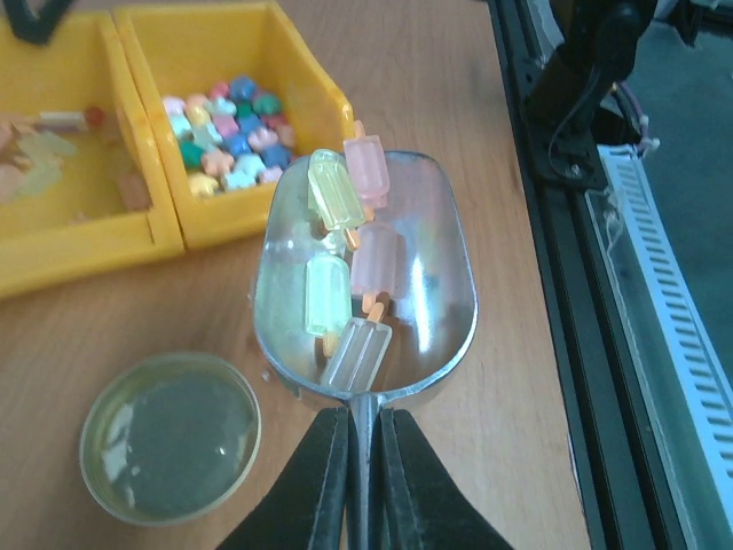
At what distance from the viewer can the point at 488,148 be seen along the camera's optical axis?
41.5 cm

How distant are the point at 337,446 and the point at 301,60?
0.305m

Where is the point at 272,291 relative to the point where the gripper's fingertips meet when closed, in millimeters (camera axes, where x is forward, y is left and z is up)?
(30, 26, 30)

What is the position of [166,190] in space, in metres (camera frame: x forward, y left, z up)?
(0.254, 0.112, 0.049)

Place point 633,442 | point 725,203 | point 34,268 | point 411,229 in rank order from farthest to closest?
point 725,203
point 633,442
point 34,268
point 411,229

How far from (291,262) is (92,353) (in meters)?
0.183

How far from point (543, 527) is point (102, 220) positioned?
0.294 m

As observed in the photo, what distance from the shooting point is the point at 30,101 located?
317 mm

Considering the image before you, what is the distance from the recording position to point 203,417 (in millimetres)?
241

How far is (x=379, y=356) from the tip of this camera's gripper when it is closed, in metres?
0.028

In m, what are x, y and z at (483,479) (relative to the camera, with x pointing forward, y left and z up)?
(0.248, -0.068, -0.112)

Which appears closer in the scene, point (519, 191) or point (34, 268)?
point (34, 268)

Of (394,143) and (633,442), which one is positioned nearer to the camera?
(633,442)

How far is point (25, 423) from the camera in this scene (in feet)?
0.740

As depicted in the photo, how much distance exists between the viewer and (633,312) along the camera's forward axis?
33.3cm

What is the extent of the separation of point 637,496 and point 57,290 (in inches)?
14.33

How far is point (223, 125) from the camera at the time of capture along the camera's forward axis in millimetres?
349

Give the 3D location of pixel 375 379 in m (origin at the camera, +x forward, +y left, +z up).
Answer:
(0.118, -0.003, -0.027)

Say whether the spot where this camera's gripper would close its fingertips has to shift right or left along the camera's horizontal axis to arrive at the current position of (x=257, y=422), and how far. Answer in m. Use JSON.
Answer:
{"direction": "left", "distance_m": 0.058}

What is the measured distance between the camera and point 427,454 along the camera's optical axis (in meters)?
0.071

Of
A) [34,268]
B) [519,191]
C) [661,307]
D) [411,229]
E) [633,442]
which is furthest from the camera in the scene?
[519,191]

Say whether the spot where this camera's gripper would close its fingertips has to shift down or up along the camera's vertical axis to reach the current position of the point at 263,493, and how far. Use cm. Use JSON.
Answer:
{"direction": "down", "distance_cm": 7.5}

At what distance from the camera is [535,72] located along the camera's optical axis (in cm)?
48.9

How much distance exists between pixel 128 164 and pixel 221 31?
0.410 feet

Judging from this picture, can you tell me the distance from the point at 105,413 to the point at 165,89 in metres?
0.254

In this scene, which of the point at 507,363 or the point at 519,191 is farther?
the point at 519,191

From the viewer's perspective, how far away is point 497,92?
473 millimetres
